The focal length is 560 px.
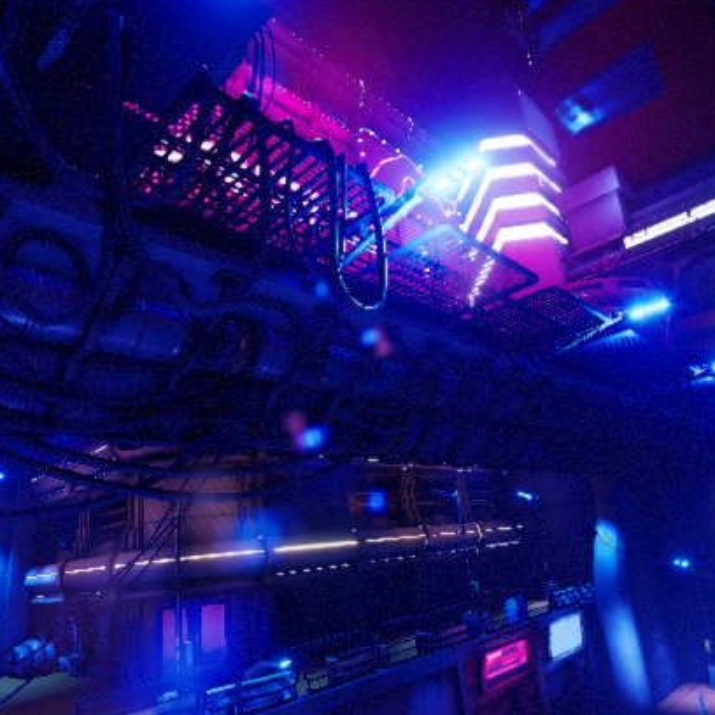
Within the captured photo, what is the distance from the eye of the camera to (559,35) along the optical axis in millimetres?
52077

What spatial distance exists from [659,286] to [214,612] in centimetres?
2958

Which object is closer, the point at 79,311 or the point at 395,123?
the point at 79,311

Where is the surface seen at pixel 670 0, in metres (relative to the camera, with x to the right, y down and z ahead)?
(24.27, -27.62, 45.41)

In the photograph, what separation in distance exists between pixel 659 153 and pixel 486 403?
39192 mm

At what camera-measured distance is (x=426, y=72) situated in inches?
2218

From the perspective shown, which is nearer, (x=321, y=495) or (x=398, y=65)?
(x=321, y=495)

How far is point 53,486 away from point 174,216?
23910mm

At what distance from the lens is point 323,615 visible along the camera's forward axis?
23321 millimetres

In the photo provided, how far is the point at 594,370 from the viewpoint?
53.7ft

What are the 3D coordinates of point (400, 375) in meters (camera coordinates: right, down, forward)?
(0.89, 0.41, 11.81)

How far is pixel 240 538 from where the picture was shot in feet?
69.7

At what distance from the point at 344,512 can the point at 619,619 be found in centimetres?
1354

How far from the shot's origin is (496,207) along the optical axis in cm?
4098

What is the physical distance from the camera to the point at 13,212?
242 inches

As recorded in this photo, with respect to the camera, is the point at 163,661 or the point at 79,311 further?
the point at 163,661

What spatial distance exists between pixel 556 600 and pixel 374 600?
888 centimetres

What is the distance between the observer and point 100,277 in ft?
12.8

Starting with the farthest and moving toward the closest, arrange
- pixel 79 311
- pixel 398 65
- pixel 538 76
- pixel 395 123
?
pixel 398 65
pixel 538 76
pixel 395 123
pixel 79 311

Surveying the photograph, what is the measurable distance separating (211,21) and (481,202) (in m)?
32.0

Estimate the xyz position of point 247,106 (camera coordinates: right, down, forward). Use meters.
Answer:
(-1.09, -2.47, 5.62)

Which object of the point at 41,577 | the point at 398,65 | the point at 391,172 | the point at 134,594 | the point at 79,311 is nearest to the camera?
the point at 79,311

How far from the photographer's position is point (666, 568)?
30615 mm
